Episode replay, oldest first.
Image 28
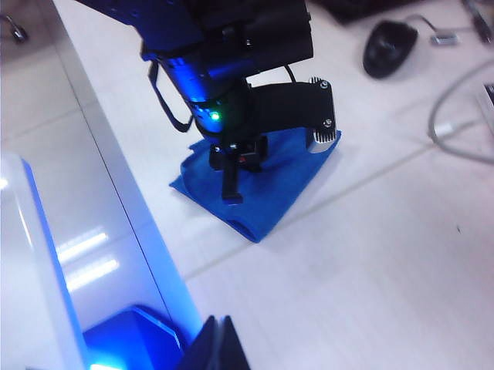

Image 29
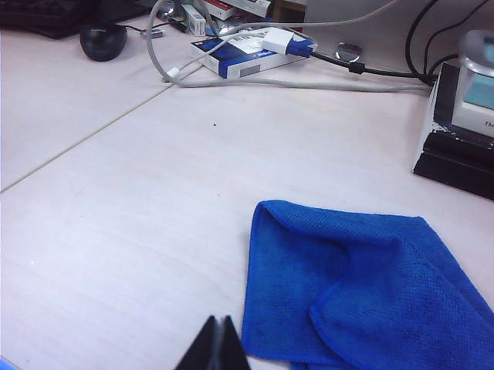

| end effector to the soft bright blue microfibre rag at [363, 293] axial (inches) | 3.9 |
